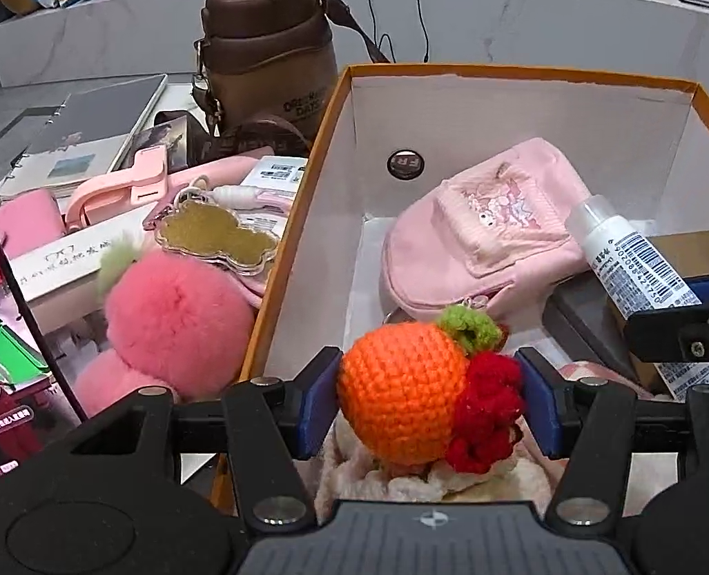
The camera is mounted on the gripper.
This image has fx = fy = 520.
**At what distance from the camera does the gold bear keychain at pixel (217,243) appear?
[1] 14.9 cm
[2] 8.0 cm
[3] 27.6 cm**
[3]

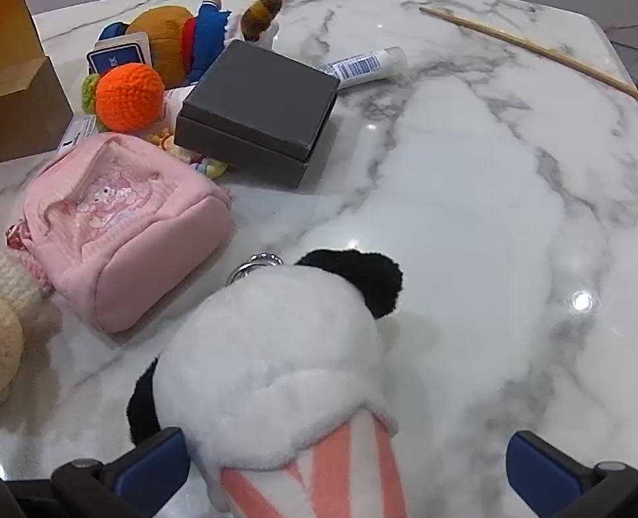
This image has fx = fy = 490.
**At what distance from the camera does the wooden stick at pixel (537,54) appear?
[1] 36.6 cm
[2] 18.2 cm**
[1]

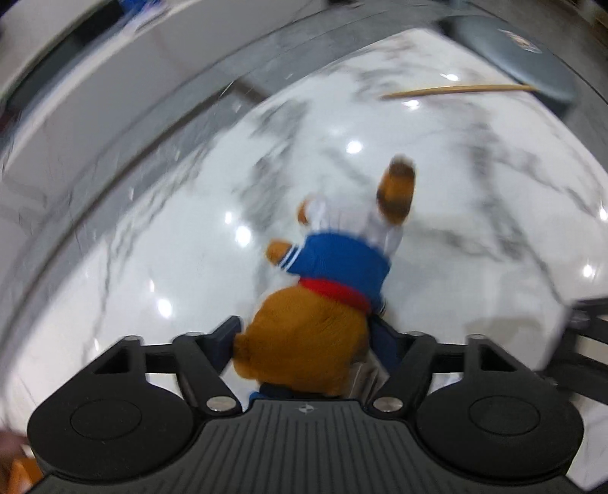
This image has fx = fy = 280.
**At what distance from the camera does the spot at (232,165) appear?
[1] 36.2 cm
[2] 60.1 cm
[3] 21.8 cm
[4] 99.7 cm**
[3]

